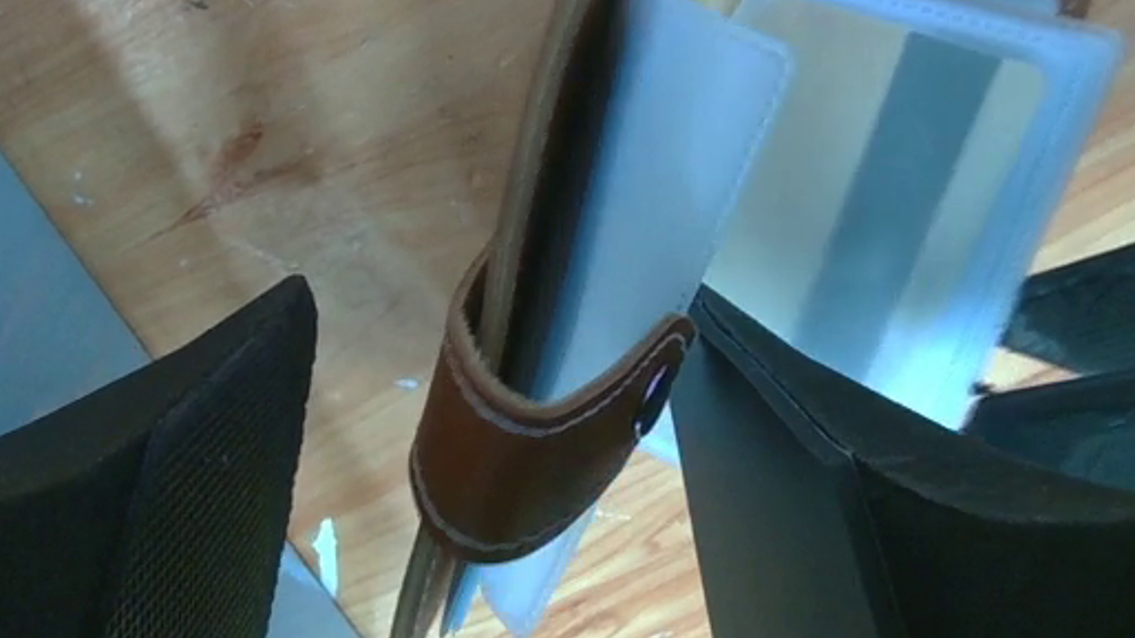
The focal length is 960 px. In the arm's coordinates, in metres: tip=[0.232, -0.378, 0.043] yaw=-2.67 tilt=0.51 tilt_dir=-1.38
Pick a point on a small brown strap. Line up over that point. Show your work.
Small brown strap: at (515, 462)
Spot straight below the gripper: (485, 298)
Offset right in the image ~ -0.003 m
Offset up in the image ~ 0.001 m
Image right, in the arm's axes = (cos(yaw), sin(yaw)) = (cos(-2.67), sin(-2.67)) = (-0.891, -0.454)
Image up, in the arm's axes = (-sin(yaw), cos(yaw)) = (0.454, -0.891)
Move = offset right * image right + offset up * image up = -0.003 * (-0.891, -0.454) + 0.001 * (0.454, -0.891) = (0.003, 0.000) m
Goal = tip + move = (0.232, -0.378) + (0.003, 0.000) = (0.235, -0.378) m
Length of the move = sqrt(0.003**2 + 0.000**2) = 0.003 m
Lined up to begin with (within 0.02 m)? 0.003 < 0.02, so yes
